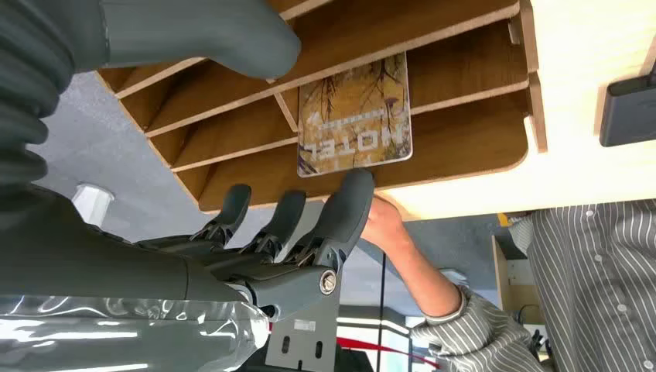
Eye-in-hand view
| the point at (471, 332) distance from viewpoint (millimeters) | 446 |
| the point at (471, 332) to the point at (470, 321) dist (millimeters) | 15 |
| the point at (470, 321) z distance from camera (millimeters) | 445 |
